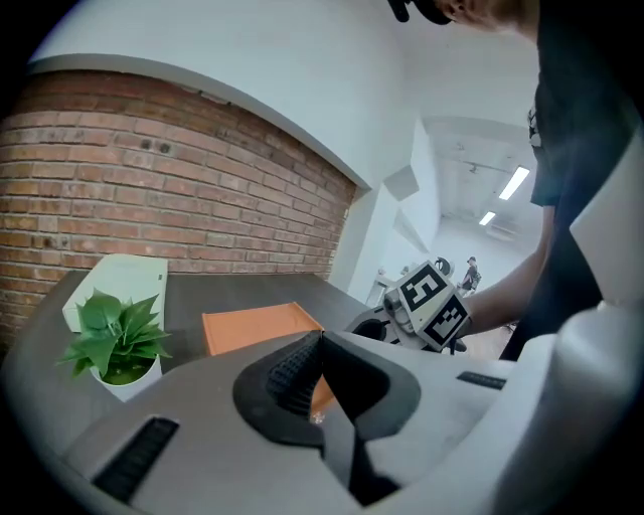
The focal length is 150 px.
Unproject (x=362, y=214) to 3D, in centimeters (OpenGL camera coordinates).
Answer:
(28.3, 30.5, -103.3)

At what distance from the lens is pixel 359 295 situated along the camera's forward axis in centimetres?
125.1

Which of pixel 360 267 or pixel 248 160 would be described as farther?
pixel 360 267

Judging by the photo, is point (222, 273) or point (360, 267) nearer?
point (222, 273)

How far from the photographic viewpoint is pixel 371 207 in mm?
988

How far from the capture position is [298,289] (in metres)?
0.724

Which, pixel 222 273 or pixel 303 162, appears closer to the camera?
pixel 222 273

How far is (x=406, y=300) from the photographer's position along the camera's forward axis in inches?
6.95

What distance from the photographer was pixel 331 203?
37.76 inches

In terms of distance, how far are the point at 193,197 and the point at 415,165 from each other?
127.7cm

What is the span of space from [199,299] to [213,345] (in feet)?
0.929

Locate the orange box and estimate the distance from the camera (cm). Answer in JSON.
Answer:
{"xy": [256, 328], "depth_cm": 29.3}

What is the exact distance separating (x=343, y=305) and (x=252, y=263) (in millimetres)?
485

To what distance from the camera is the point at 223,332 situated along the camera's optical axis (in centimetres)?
24.5

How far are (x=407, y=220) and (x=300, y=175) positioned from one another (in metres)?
1.590

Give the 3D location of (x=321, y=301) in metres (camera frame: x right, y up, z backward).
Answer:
(-0.006, -0.197, -0.670)

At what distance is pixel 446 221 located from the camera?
3.874m

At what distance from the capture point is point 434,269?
6.49 inches
